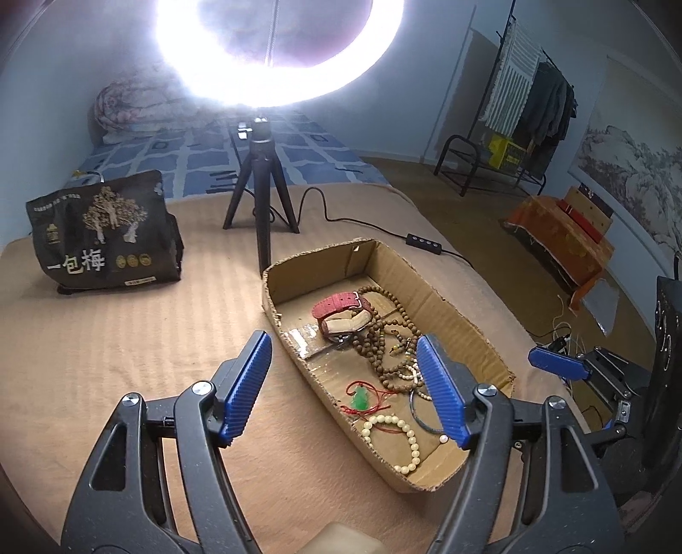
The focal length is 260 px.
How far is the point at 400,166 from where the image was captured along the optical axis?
1.821 m

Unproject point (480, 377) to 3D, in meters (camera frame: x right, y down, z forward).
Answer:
(0.162, 0.127, 0.259)

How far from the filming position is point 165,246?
26.1cm

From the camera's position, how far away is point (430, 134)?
72.89 inches

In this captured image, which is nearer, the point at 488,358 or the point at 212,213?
the point at 488,358

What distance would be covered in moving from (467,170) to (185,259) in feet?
8.395

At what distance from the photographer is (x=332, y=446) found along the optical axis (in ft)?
0.669

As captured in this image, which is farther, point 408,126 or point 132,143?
point 408,126

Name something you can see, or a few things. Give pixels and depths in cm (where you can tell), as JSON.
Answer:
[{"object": "black tripod", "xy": [260, 200], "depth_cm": 30.6}, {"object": "red-strap watch", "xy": [341, 310], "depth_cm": 24.9}, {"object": "shallow cardboard box", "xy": [451, 307], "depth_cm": 28.4}, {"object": "cream bead bracelet", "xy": [400, 439]}, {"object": "black snack bag", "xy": [102, 230]}]

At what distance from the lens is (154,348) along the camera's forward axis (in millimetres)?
225

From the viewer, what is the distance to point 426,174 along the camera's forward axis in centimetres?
183.4

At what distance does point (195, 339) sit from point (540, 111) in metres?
2.443

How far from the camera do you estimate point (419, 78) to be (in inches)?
57.03

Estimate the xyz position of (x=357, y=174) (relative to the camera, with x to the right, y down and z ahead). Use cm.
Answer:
(4.4, -26.2, 69.1)

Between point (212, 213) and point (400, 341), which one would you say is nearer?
point (400, 341)

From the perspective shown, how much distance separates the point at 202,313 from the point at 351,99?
1645 millimetres

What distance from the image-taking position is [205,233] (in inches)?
14.85

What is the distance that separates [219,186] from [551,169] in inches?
134.43
